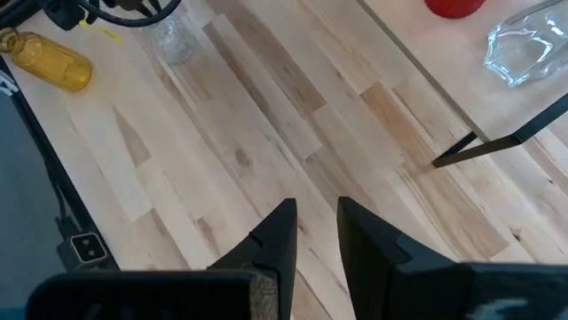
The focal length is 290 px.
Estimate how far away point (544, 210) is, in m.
0.385
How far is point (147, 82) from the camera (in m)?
0.473
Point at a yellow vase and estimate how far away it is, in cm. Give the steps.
Position in the image: (48, 60)
Endpoints: (35, 74), (51, 41)
Size in the image = √((51 - 35)² + (74 - 41)²) = 37 px
Real size ≈ 5.5 cm
Distance = focal length × real size / size in the image = 290 × 5.5 / 37 = 43.1 cm
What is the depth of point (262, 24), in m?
0.465
